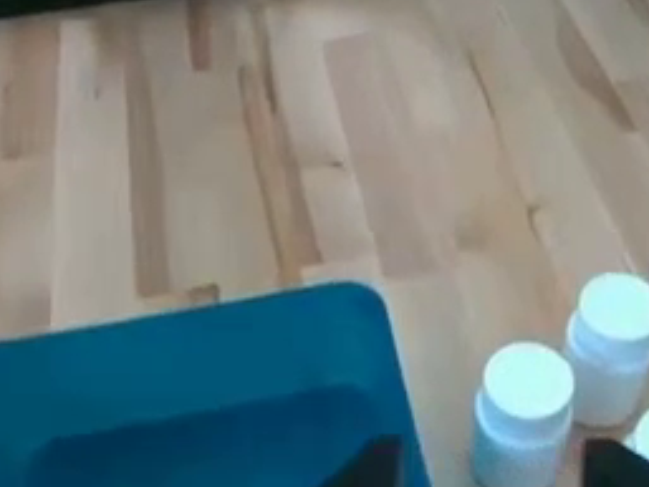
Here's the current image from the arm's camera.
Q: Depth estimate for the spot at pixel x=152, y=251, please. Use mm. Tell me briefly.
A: The z-distance from the camera to the spot at pixel x=152, y=251 is 500 mm.
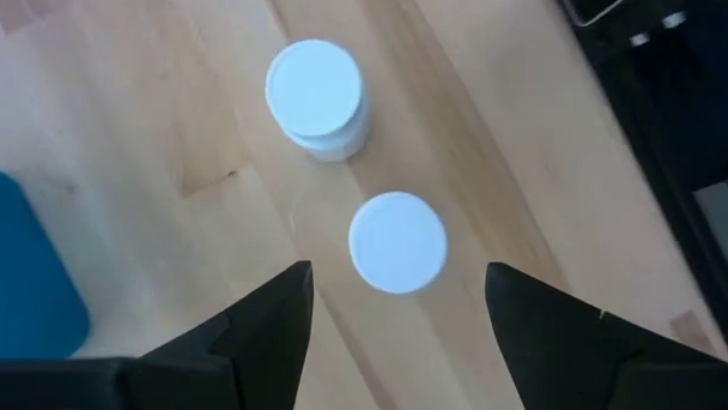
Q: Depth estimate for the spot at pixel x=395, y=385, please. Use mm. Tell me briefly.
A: The z-distance from the camera to the spot at pixel x=395, y=385 is 225 mm.
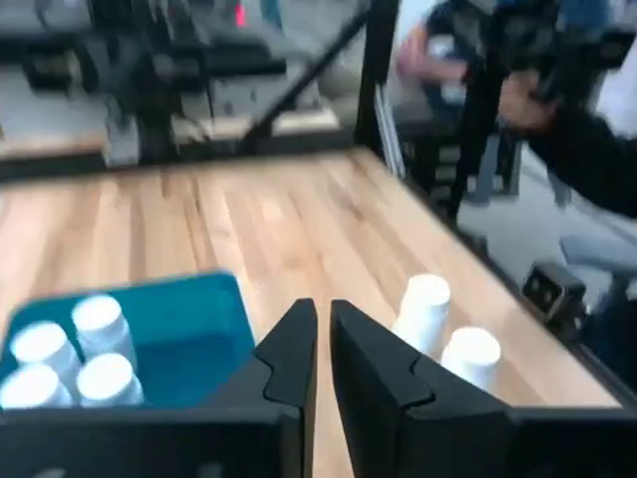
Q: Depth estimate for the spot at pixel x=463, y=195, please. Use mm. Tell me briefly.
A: The z-distance from the camera to the spot at pixel x=463, y=195 is 1011 mm.
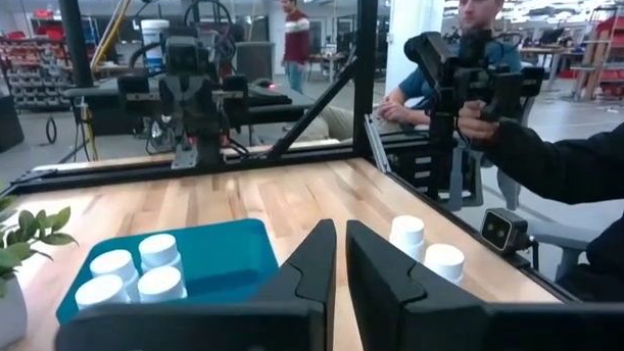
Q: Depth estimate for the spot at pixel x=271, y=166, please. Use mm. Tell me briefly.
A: The z-distance from the camera to the spot at pixel x=271, y=166 is 812 mm.
